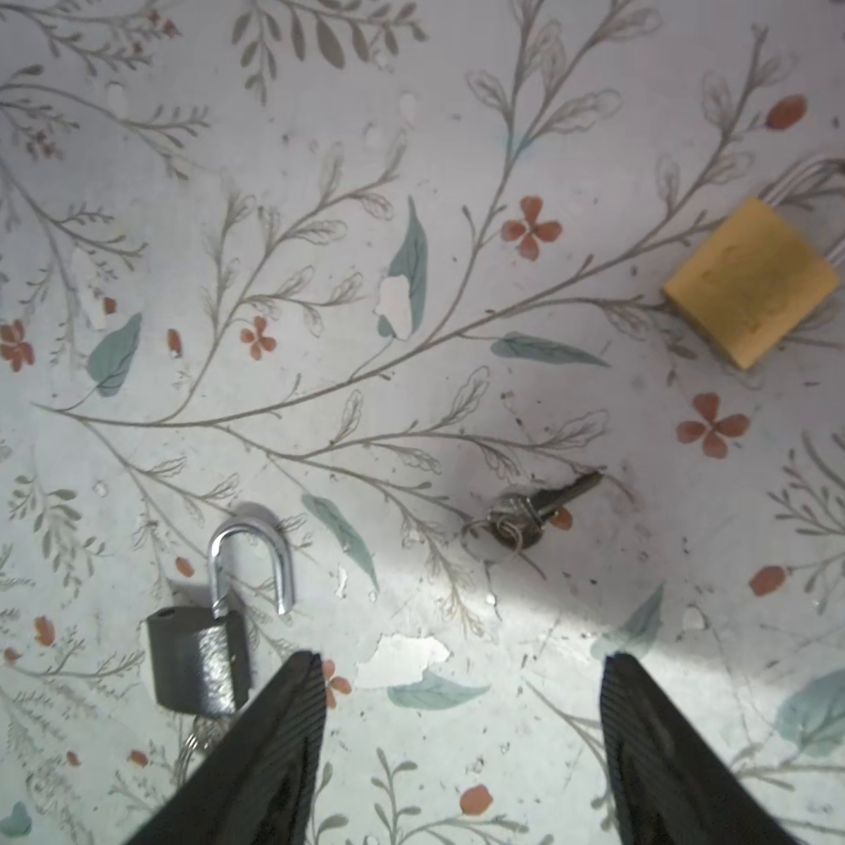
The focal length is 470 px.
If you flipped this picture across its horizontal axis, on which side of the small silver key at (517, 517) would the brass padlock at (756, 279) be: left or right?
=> right
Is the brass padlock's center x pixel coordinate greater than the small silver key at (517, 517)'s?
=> yes
